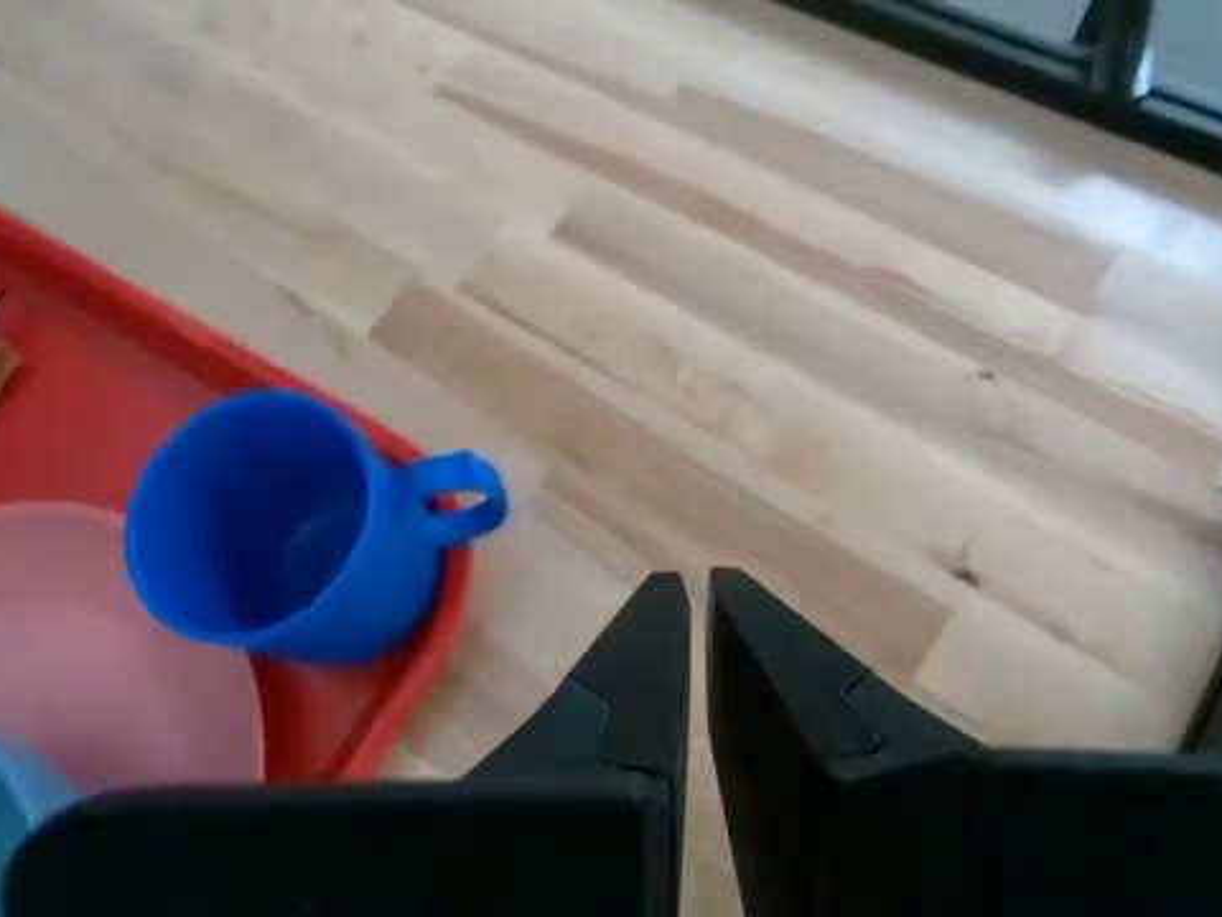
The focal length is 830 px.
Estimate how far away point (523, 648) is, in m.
0.33
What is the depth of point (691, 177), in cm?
40.5
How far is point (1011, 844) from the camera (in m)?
0.04
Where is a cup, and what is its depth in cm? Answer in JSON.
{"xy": [294, 533], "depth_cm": 34.6}
